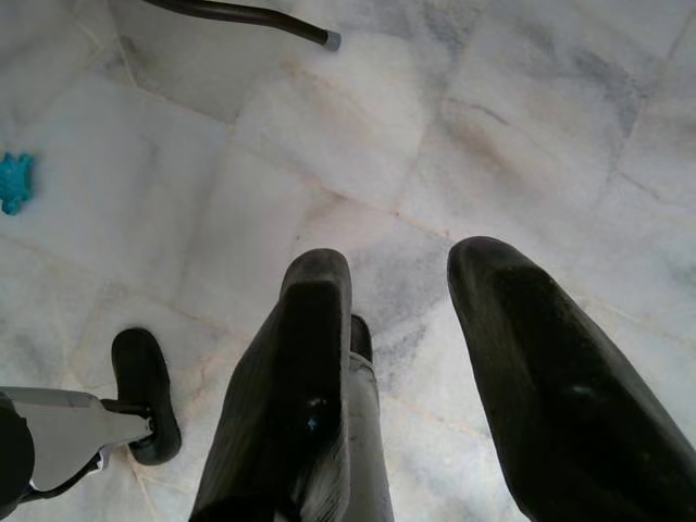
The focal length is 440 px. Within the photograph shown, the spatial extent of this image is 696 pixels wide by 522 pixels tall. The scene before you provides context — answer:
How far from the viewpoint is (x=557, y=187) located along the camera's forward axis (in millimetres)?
663

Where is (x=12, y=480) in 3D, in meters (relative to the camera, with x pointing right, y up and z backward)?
(-0.252, -0.168, -0.329)

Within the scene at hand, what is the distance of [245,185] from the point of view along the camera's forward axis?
670 millimetres

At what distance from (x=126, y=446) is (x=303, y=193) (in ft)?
1.510

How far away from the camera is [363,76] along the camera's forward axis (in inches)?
26.89

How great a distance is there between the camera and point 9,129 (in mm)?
679

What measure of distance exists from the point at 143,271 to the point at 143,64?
1.062ft

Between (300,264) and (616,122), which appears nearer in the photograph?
(300,264)

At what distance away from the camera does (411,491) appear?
63.5cm

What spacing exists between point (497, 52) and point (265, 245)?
0.464 metres

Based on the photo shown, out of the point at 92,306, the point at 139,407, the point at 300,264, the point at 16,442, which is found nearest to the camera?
the point at 300,264

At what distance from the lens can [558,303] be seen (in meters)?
0.068

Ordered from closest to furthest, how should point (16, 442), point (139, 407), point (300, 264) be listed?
1. point (300, 264)
2. point (16, 442)
3. point (139, 407)

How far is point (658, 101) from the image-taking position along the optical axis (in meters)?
0.667

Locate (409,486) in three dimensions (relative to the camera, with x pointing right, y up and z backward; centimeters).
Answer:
(8.7, -33.6, -63.5)

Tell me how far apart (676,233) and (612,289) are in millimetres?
128

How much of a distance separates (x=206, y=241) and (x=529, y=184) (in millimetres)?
495

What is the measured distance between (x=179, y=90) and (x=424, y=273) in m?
0.471

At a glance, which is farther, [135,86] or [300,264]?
[135,86]

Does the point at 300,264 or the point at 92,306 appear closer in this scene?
the point at 300,264

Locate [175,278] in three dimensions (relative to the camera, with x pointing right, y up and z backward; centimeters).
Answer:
(-26.0, -3.6, -65.9)

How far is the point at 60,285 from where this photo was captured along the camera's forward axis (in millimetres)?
659

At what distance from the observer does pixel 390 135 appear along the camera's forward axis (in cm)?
67.5
